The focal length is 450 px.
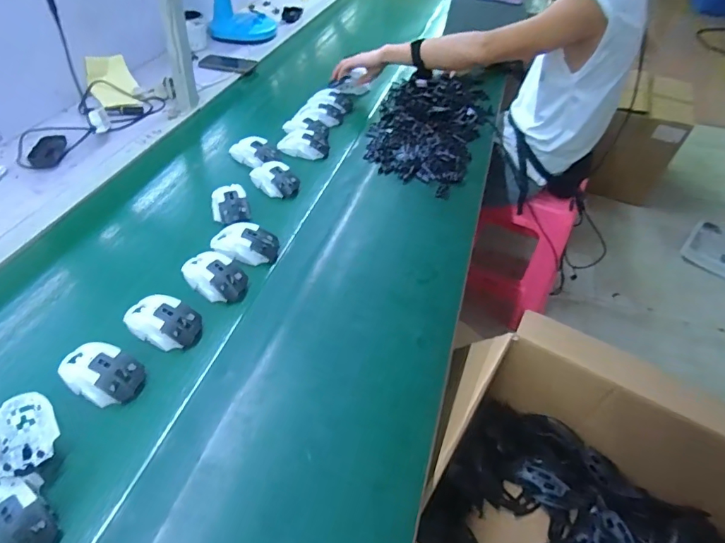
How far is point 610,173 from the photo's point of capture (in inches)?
86.50

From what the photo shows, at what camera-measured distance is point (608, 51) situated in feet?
3.577

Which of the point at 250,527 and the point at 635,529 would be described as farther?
the point at 635,529

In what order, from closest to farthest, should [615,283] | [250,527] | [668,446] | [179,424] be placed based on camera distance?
[250,527] < [179,424] < [668,446] < [615,283]

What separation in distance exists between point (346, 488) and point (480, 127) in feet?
3.039

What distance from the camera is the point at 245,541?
0.454m

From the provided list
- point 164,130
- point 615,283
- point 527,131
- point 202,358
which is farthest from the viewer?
point 615,283

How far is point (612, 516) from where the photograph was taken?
28.12 inches

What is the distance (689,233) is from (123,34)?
7.346ft

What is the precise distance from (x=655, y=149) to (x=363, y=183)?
1740mm

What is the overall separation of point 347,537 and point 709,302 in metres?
1.757

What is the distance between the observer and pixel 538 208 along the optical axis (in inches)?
53.46

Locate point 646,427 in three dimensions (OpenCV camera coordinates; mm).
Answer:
(397, 221, 684)

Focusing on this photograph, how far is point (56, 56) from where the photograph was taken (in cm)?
89.1

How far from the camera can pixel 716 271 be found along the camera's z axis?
1831mm

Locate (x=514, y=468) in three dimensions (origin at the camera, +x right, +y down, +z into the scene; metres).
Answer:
(0.237, 0.314, 0.746)

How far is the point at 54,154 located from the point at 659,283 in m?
2.013

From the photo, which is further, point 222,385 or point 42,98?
point 42,98

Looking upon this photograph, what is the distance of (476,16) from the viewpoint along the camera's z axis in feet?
5.785

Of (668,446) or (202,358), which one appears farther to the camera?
(668,446)

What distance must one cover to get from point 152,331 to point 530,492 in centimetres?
62.1

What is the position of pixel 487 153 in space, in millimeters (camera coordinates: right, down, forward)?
(279, -270, 1063)

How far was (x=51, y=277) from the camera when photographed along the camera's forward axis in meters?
0.654
